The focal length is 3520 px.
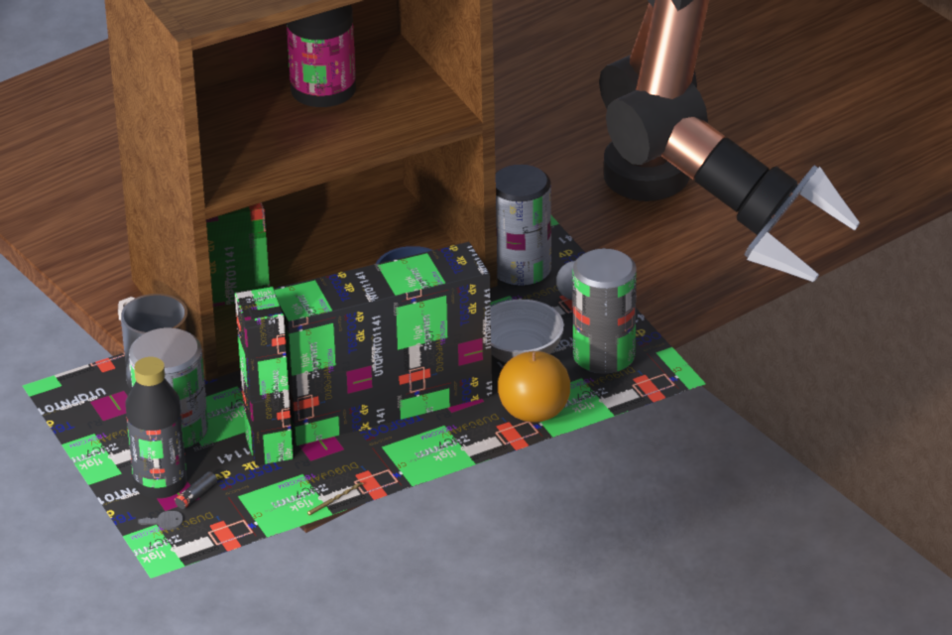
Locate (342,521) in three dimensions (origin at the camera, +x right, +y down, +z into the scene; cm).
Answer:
(-18.3, 27.9, 482.3)

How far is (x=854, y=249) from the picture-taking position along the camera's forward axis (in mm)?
3904

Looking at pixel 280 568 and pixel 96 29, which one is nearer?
pixel 280 568

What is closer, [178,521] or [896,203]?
[178,521]

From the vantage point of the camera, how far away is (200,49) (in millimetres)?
3731

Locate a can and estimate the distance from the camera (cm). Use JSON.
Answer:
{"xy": [604, 311], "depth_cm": 366.0}

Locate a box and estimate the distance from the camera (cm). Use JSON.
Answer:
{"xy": [387, 341], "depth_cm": 359.5}

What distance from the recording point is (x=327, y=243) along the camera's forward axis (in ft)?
12.744

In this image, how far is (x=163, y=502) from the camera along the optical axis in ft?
11.703

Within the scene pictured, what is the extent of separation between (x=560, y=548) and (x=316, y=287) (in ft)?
4.175

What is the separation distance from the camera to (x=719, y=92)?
4128mm

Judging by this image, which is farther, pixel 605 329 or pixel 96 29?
pixel 96 29

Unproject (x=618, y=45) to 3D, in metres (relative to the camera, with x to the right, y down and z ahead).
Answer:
(0.170, -0.326, 4.212)

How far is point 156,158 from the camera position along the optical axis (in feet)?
11.946

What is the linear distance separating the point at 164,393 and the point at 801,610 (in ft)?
4.624

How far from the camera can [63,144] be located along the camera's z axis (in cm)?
407.0

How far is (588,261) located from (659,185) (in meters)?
0.301

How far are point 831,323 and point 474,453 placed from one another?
119.4 centimetres

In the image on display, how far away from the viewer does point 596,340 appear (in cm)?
368.6
